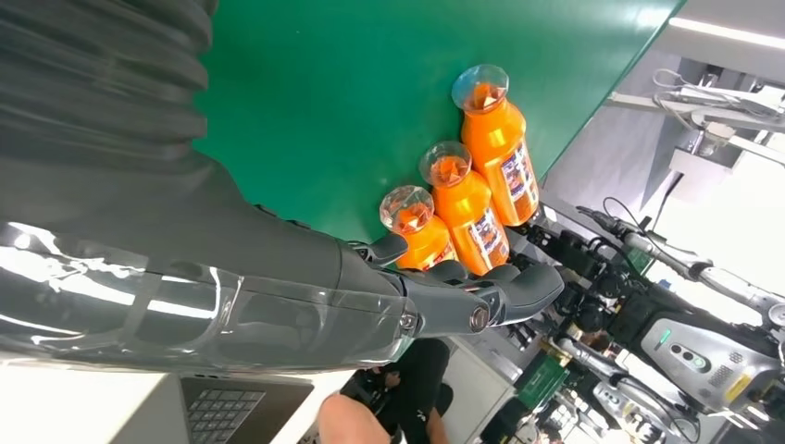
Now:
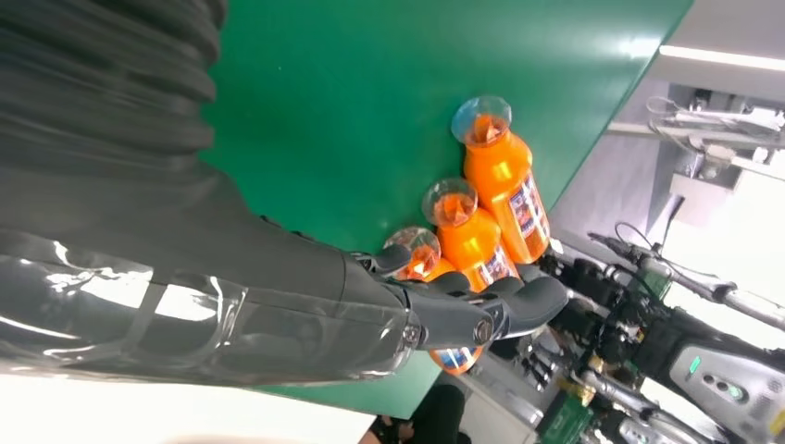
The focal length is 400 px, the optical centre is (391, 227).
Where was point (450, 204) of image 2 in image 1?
[445, 166]
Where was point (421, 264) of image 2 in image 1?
[415, 219]
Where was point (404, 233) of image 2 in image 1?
[402, 190]
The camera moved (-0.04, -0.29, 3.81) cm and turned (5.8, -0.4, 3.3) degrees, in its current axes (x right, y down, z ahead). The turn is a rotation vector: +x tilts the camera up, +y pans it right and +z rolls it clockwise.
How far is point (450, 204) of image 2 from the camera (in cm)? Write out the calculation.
Same point in image 1: (445, 166)
Lens distortion: small
With the camera's turn undone = (445, 166) rotated by (-5.8, 0.4, -3.3) degrees = (445, 204)
Parallax in x = 445 - 450 = -5 px, too small to triangulate
Depth by eye ~ 48.7 cm
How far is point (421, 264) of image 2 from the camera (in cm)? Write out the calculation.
Same point in image 1: (415, 219)
Lens distortion: small
With the camera's turn undone = (415, 219) rotated by (-5.8, 0.4, -3.3) degrees = (419, 258)
Parallax in y = 258 - 264 = -6 px, too small to triangulate
Depth by eye ~ 46.1 cm
